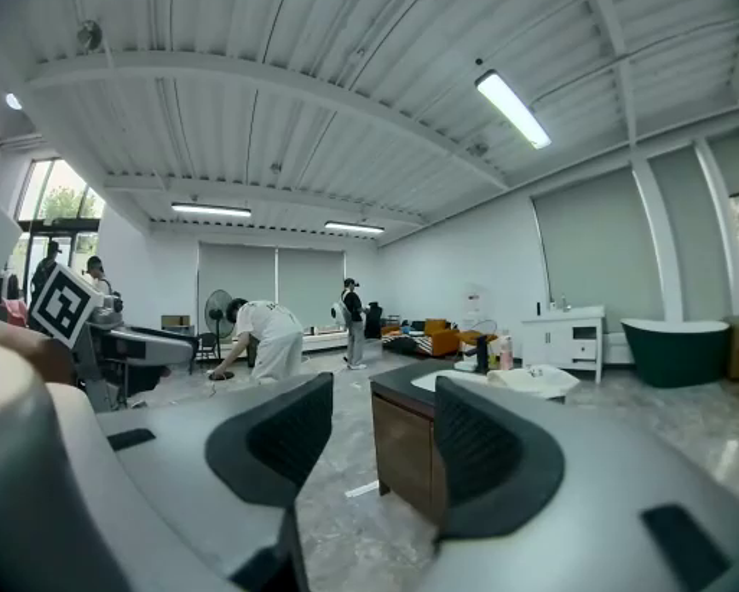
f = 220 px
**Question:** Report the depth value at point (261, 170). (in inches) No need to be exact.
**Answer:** I'd estimate 93 inches.

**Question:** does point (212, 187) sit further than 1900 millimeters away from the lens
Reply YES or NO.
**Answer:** YES

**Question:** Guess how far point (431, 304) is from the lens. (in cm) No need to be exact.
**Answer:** Estimated at 445 centimeters.

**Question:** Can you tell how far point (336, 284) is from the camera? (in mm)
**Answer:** Estimated at 5481 millimeters.

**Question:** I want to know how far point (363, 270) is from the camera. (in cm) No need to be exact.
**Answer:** About 570 centimeters from the camera.

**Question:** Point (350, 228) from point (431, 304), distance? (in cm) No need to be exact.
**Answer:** Just about 226 centimeters.

